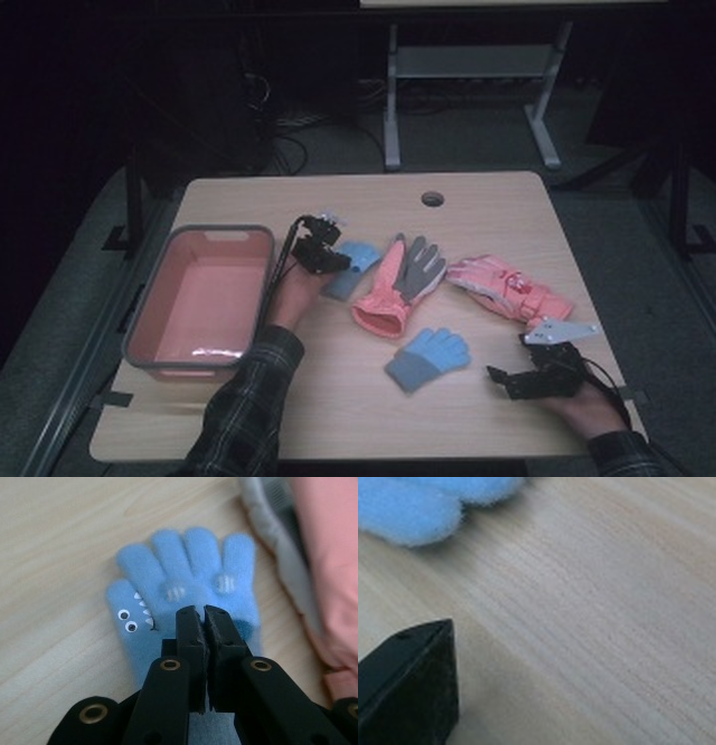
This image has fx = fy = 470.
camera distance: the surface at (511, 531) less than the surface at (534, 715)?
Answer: no
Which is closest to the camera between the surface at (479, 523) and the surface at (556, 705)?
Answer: surface at (556, 705)
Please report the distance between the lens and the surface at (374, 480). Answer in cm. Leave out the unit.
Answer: 12.6
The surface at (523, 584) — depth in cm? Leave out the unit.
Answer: 12.0
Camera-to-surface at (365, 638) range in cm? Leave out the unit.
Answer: 11.8
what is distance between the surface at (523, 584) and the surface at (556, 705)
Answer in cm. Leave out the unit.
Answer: 3.3
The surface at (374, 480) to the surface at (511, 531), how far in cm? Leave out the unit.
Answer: 3.7
